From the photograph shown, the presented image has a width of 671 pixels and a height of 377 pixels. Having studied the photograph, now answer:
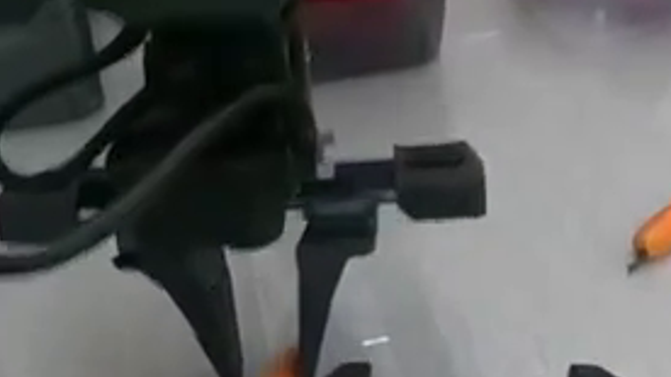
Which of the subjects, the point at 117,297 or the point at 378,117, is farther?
the point at 378,117

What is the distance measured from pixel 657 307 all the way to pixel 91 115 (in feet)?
1.195

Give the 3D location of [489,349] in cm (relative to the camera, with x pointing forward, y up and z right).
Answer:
(34.1, -7.1, 6.9)

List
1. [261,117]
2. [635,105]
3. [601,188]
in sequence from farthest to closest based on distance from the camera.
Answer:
[635,105] → [601,188] → [261,117]

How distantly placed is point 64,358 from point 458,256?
0.627ft

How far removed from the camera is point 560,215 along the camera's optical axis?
40.8 cm

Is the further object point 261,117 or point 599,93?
point 599,93

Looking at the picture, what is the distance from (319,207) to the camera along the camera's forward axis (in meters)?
0.293

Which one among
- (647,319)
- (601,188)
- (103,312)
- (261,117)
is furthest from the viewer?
(601,188)

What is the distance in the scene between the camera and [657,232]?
0.375 m

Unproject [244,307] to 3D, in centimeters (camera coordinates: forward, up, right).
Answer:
(37.5, -5.7, -4.2)

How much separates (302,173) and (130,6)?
0.089 metres

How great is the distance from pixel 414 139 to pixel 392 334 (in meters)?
0.155

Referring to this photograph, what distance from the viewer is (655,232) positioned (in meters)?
0.375

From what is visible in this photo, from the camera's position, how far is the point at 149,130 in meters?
0.266

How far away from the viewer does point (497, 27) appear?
1.900 ft

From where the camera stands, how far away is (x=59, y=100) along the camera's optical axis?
506 millimetres

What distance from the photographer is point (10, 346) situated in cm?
36.7

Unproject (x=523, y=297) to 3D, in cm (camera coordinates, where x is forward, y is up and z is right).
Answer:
(36.4, -5.2, 9.0)

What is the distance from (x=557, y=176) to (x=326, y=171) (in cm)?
18.7

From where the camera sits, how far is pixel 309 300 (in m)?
0.303

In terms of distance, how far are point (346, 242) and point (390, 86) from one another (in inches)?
9.87

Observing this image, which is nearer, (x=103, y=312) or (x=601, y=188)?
(x=103, y=312)
